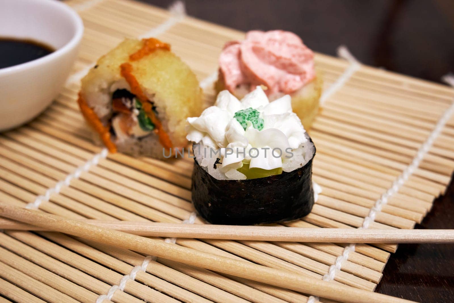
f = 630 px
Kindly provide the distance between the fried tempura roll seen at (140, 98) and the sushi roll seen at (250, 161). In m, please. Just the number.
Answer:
0.061
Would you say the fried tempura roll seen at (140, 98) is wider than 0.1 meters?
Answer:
nope
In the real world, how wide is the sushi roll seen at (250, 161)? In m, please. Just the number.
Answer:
0.044
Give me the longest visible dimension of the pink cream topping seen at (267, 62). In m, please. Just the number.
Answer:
0.039
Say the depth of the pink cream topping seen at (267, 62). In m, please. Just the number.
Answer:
0.263
